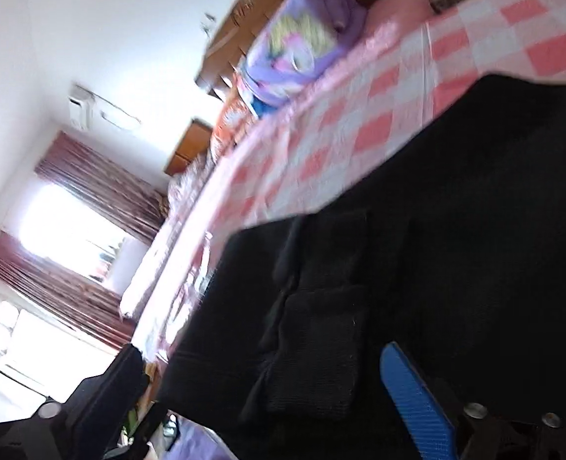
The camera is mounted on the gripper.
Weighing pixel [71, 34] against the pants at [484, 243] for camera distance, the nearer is the pants at [484, 243].
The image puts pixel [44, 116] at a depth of 319 centimeters.
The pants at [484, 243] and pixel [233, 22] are 206 centimeters apart.
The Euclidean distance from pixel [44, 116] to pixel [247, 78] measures 384 centimeters.
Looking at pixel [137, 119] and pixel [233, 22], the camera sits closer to pixel [233, 22].
